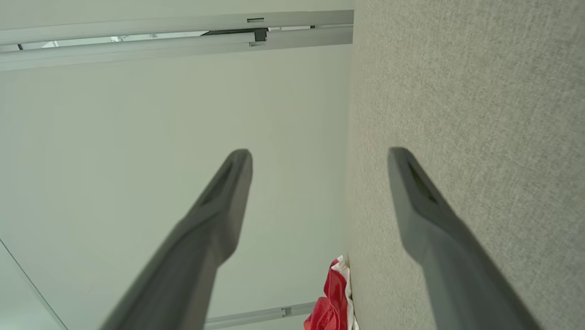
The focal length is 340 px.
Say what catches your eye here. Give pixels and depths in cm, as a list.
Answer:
- garment (331, 326): 58.8 cm

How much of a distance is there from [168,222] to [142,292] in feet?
3.275

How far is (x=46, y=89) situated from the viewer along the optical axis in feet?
2.451

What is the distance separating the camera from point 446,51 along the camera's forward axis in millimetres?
191

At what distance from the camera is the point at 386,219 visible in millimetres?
326

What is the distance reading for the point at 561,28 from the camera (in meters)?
0.118

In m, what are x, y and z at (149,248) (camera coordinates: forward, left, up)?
(1.053, 0.420, -0.242)

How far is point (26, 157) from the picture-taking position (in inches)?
32.77

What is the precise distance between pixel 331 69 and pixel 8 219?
3.025 feet

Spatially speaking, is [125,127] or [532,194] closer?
[532,194]

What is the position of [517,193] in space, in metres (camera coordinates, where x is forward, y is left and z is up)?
(0.154, -0.103, -0.013)

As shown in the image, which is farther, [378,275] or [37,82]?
[37,82]

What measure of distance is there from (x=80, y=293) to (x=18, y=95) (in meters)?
0.671

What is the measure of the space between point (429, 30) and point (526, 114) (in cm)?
9.1

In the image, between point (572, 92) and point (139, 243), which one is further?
point (139, 243)

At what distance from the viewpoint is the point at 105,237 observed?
3.297 feet

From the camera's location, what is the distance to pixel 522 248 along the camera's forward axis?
158mm

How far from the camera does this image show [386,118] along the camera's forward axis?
0.295 m
